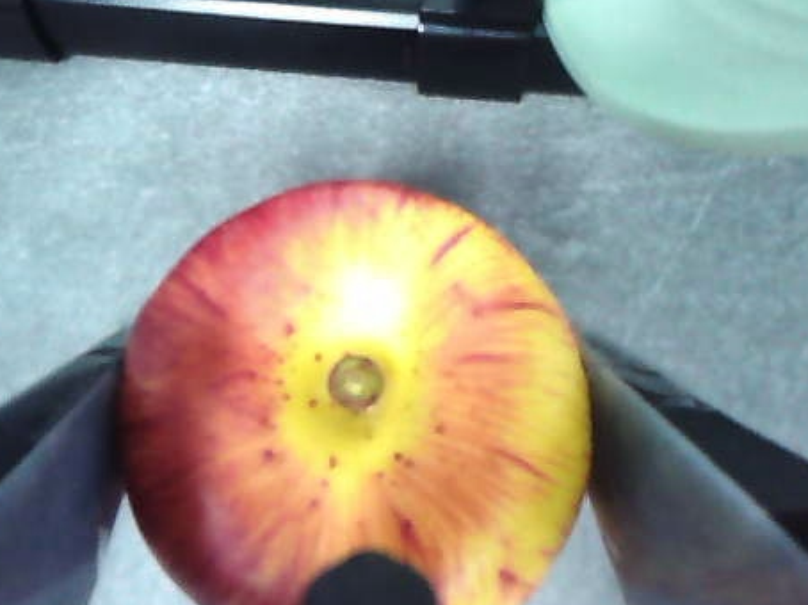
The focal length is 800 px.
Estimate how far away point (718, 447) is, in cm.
9.3
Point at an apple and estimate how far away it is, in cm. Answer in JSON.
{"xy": [353, 372], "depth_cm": 10.1}
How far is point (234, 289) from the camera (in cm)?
10.7
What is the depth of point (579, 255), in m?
0.17
